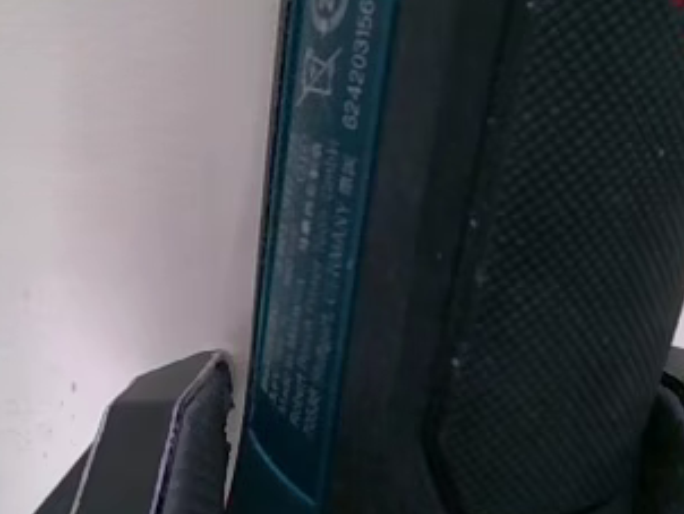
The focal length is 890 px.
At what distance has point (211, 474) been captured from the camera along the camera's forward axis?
84mm

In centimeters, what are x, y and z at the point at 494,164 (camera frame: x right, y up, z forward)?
(1.1, 0.6, 6.3)

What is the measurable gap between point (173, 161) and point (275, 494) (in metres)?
0.037

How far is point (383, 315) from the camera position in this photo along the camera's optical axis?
0.068m

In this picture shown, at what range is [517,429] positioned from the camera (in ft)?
0.226

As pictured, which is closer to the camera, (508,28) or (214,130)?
(508,28)

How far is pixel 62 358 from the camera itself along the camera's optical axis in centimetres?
10.4

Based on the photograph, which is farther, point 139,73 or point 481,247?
point 139,73

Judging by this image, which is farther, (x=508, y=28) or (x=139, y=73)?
(x=139, y=73)

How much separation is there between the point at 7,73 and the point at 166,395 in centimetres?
3.7

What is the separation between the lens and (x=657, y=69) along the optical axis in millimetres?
63

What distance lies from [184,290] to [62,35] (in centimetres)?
3.0

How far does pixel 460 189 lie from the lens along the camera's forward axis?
0.064 m

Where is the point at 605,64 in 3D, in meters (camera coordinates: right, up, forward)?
(0.018, 0.013, 0.062)

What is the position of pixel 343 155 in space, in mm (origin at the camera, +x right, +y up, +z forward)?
(0, 8, 68)

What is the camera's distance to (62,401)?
0.349ft

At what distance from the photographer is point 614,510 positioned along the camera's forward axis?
78 mm

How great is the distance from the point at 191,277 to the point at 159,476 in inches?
1.32

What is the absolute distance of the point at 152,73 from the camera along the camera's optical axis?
0.300ft

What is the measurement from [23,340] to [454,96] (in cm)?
6.4
